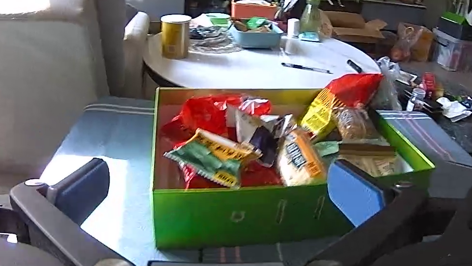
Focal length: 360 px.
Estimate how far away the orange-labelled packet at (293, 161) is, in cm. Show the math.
True size ≈ 3.9 cm
Edges: (278, 170), (315, 149)
Apparent size = √((315 - 278)² + (170 - 149)²) = 43 px
Distance from the camera = focal length · true size / apparent size = 360 · 3.9 / 43 = 32.7 cm
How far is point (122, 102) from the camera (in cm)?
53.7
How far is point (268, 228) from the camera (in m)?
0.290
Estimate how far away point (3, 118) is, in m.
0.623
